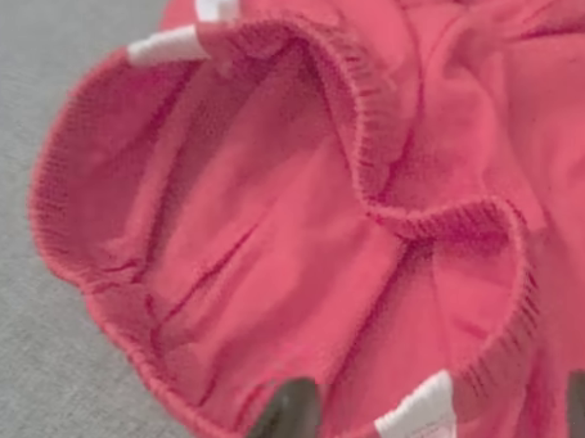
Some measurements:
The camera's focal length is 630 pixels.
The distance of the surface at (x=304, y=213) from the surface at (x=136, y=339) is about 62 mm.
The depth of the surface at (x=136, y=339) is 184 mm.
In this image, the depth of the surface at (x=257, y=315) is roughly 190 mm.
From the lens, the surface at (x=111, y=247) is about 214 mm away.
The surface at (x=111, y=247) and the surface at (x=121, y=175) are 25 mm apart.
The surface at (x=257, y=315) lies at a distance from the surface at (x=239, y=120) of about 71 mm.
